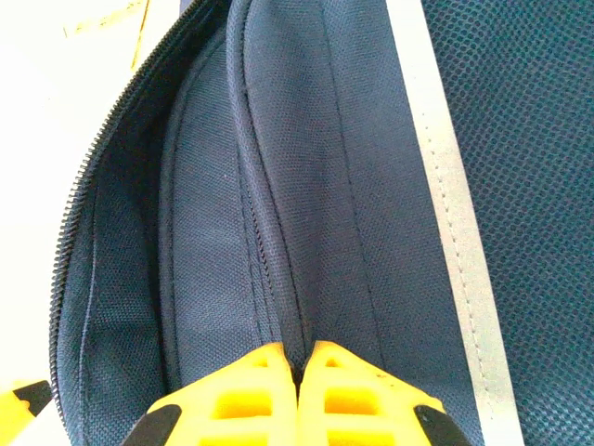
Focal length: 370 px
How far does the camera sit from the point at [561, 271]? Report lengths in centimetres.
9.1 cm

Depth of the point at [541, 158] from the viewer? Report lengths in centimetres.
9.1 cm

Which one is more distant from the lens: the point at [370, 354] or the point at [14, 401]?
the point at [14, 401]

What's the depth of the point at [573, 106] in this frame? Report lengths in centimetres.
9.0 cm

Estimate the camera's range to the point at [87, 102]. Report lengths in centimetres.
41.1 cm

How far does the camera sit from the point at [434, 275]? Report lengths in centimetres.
10.2 cm

